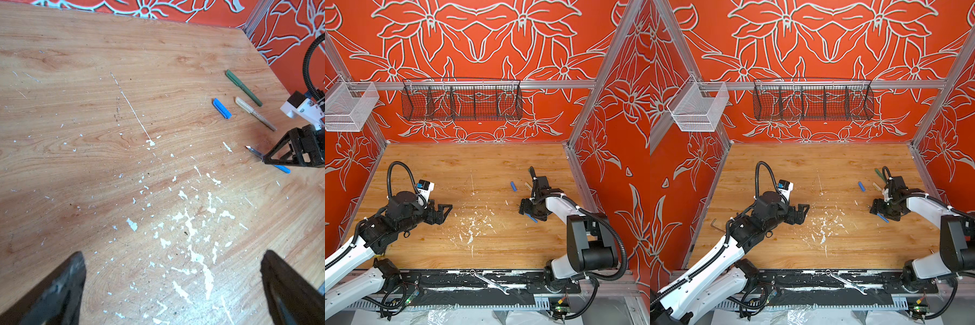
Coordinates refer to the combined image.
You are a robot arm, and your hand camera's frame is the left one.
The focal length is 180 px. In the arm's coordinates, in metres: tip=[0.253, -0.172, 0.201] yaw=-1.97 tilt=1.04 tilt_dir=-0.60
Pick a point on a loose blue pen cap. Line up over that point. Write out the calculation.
Loose blue pen cap: pixel (221, 108)
Spot straight below the gripper: (125, 269)
Gap right in the image: about 0.189 m
Gap up in the image: about 0.318 m
Image right, in the arm's axes = (cos(yaw), sin(yaw)) = (cos(-1.97), sin(-1.97)) = (-0.389, -0.921)
Image up, in the arm's axes = (-sin(yaw), cos(yaw)) = (0.921, -0.389)
Move = gap right * image right + gap up * image up = 0.189 * (-0.389, -0.921) + 0.318 * (0.921, -0.389) = (0.219, -0.298) m
New position = tip + move = (0.253, -0.172) + (0.219, -0.298) = (0.472, -0.470) m
Length of the move = sqrt(0.219^2 + (-0.298)^2) = 0.370 m
Lined up already (within 0.02 m)? 0.370 >= 0.02, so no
